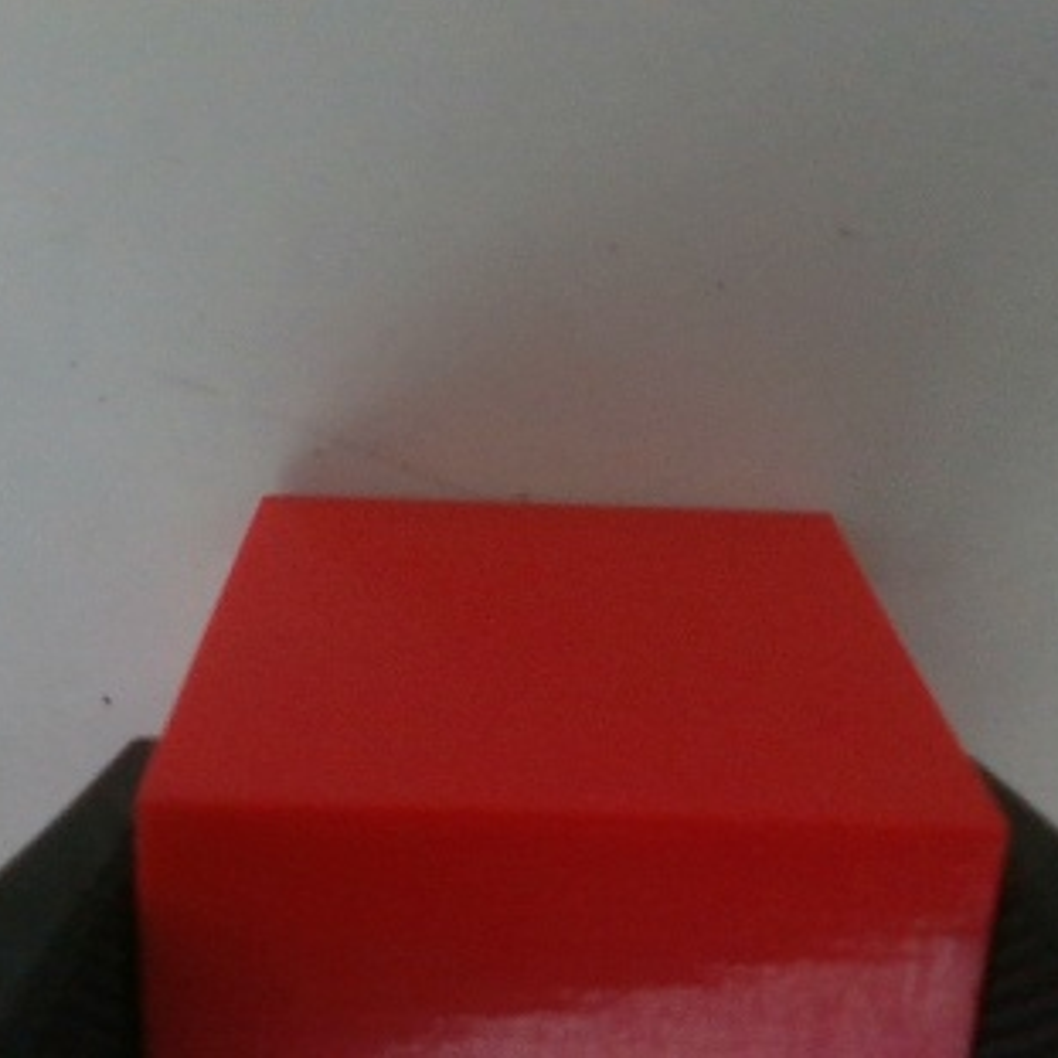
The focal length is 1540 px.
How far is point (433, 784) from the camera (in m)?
0.092
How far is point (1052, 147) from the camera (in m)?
0.122
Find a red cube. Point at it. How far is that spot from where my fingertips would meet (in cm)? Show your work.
Where the fingertips would meet: at (539, 853), depth ≈ 11.9 cm
Red cube: at (556, 736), depth ≈ 9.8 cm
Ahead = object depth − fingertip depth = 9.8 − 11.9 = -2.1 cm
Right of the fingertips ≈ 0.0 cm
Down from the fingertips ≈ -1.3 cm
Straight-line distance = √(ahead² + right² + down²) = √((-2.1)² + 0.0² + (-1.3)²) = 2.5 cm
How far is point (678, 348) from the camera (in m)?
0.130
